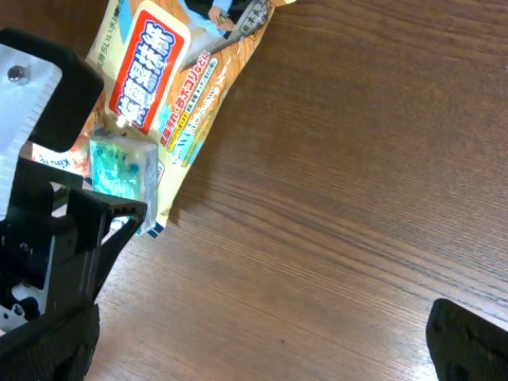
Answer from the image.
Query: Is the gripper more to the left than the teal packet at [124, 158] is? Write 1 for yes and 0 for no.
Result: 0
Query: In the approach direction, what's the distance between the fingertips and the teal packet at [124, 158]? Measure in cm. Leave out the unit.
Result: 17.0
